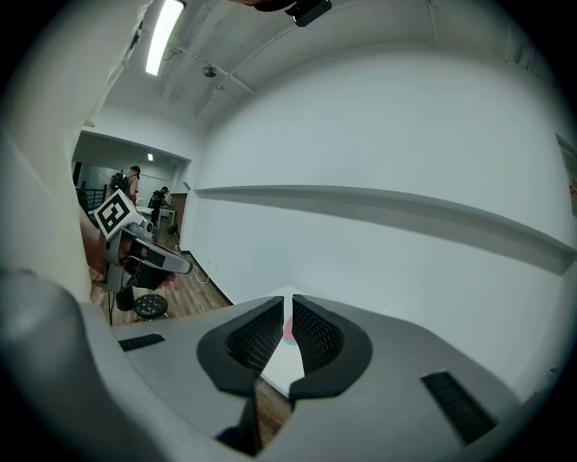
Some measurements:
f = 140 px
In this image, the depth of pixel (277,149) is roughly 1.1 m.
Of pixel (184,139) and pixel (177,207), nearest the camera position is pixel (184,139).
Pixel (264,203) and pixel (412,206) are 1.2 m apart.
The 3D distance between pixel (184,139) and pixel (177,207) comes to 3.1 m.
Pixel (412,206) is at a depth of 0.6 m.
Measured from the camera, the closer of pixel (264,203) and pixel (171,277) is pixel (171,277).
Pixel (255,158) lies at a distance from pixel (277,149) of about 0.3 m.
The distance from the camera to pixel (255,158) is 1.3 m.
